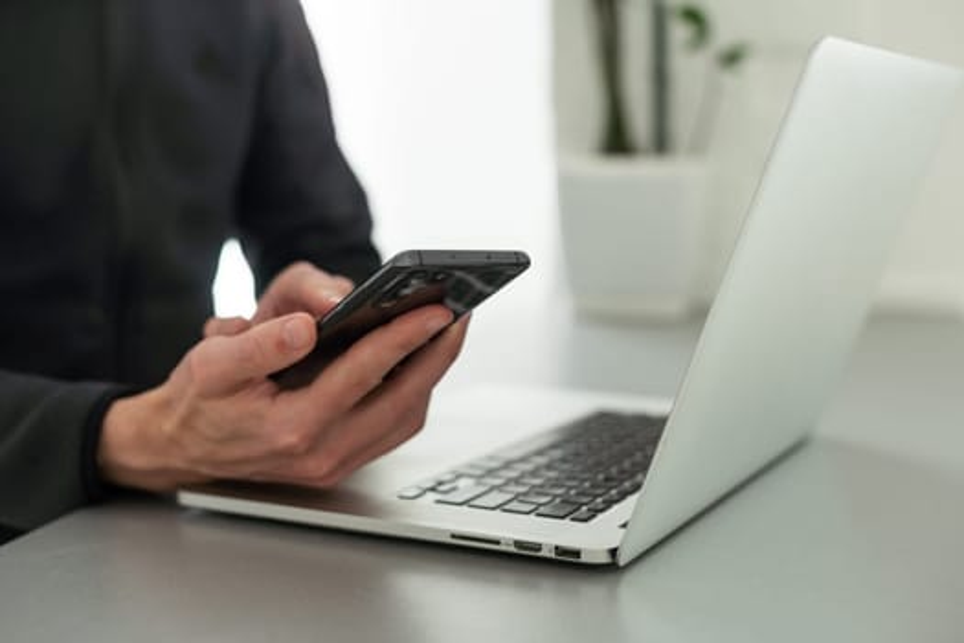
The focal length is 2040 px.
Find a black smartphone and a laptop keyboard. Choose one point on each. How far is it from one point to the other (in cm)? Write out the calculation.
Black smartphone: at (404, 296), depth ≈ 99.0 cm
Laptop keyboard: at (555, 471), depth ≈ 110.4 cm
Offset in the image plane ≈ 12.1 cm
Depth offset = 110.4 − 99.0 = 11.4 cm
Straight-line distance = √(offset in the image plane² + depth offset²) = √(12.1² + 11.4²) = 16.6 cm
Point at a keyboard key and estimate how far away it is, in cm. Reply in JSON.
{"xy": [463, 495], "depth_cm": 104.5}
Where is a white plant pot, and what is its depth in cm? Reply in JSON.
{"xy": [632, 234], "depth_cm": 195.1}
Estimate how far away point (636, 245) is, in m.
1.954
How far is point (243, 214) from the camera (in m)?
1.632
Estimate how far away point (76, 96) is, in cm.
139.7
